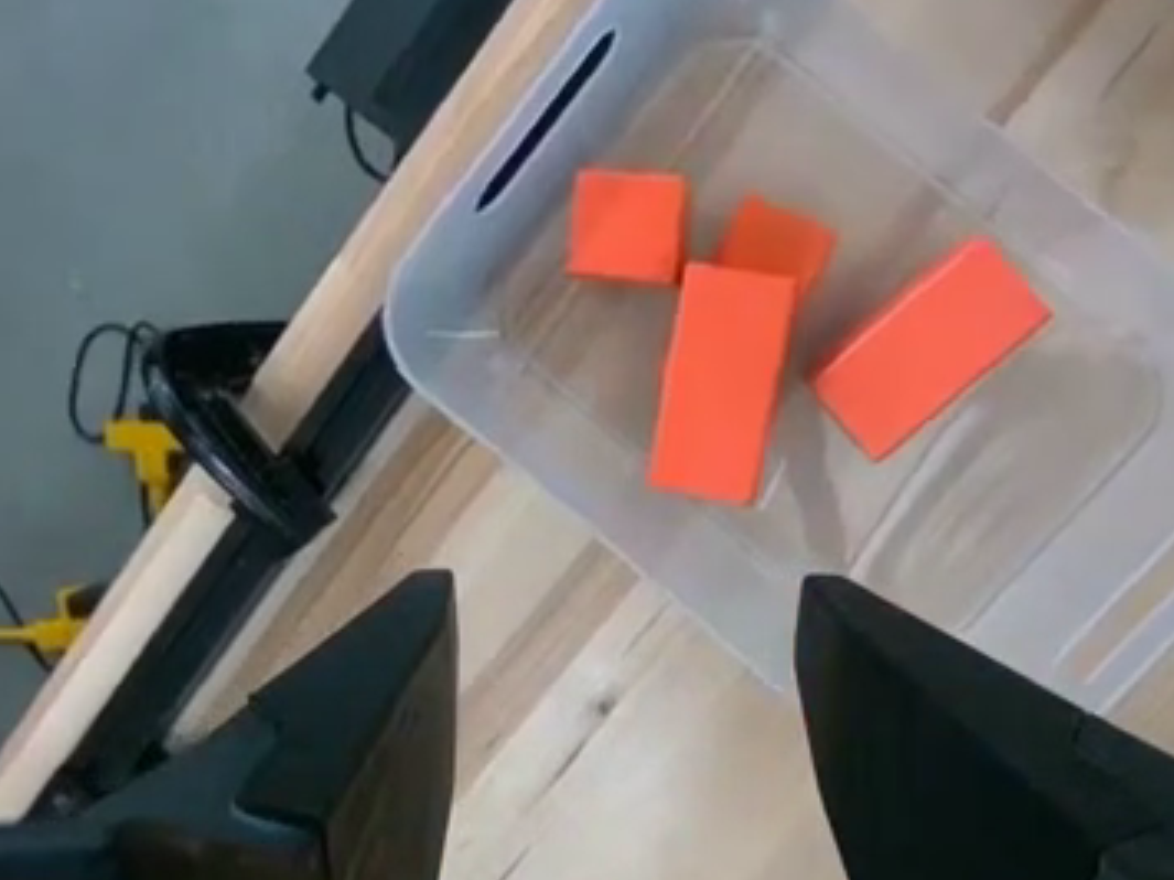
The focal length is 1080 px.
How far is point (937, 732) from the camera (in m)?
0.075
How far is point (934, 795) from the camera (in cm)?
7.7
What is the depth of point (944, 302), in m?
0.285
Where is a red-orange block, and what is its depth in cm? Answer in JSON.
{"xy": [967, 312], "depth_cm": 28.4}
